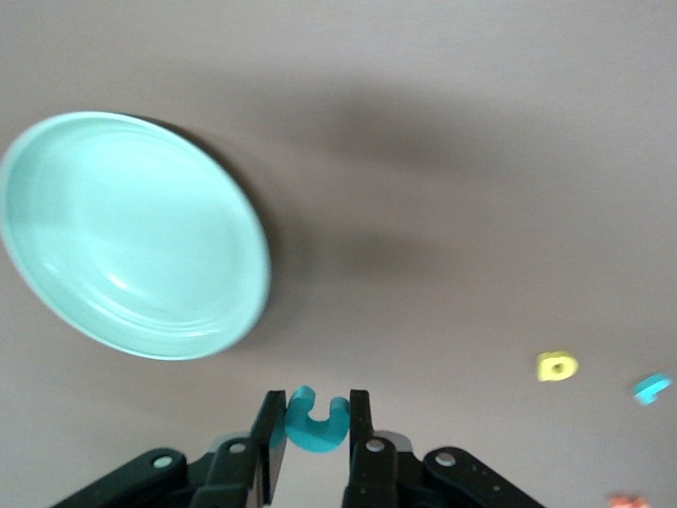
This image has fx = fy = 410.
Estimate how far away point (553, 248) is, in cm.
28.8
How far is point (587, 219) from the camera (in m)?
0.276
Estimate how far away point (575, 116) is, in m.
0.247
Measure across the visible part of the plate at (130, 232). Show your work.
Actual size ~ 19.8 cm
Edges: (5, 155), (259, 314)
Size in pixels = sqrt((259 - 5)**2 + (314 - 155)**2) = 300 px
